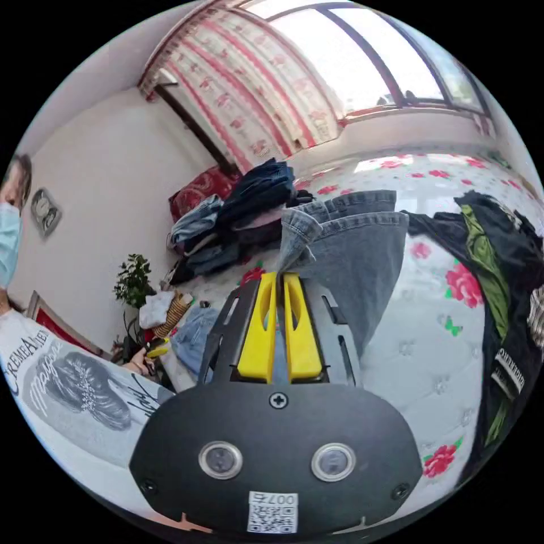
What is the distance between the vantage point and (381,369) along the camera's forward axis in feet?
0.784

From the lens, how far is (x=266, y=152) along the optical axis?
1.185m

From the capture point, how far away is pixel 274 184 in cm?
52.0

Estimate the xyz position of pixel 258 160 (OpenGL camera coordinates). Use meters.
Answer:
(-0.147, 1.084, -1.245)

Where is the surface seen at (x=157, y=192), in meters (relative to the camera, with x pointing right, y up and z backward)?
(-1.185, 0.861, -1.228)

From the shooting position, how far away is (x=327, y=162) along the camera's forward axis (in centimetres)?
121.0

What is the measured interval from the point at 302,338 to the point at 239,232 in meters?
0.662

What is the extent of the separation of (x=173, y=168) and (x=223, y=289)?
1.622m

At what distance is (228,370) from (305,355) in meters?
0.033

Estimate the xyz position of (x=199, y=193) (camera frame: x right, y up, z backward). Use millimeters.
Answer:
(-647, 728, -1182)

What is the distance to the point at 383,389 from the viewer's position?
21.1cm

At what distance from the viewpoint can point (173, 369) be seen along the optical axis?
528 mm

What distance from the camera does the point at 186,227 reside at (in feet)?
2.190

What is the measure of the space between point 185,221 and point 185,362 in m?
0.619

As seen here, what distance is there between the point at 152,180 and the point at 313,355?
6.445 feet

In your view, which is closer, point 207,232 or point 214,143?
point 207,232

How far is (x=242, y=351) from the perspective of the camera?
0.067 meters

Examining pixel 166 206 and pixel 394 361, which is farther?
pixel 166 206

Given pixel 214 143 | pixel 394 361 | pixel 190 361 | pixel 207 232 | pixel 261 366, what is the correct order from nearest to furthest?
1. pixel 261 366
2. pixel 394 361
3. pixel 190 361
4. pixel 207 232
5. pixel 214 143

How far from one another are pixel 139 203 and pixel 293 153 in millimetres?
1536

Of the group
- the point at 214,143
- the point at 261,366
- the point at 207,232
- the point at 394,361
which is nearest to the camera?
the point at 261,366

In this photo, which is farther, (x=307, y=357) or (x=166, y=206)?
(x=166, y=206)

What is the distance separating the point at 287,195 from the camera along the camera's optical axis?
0.543 metres
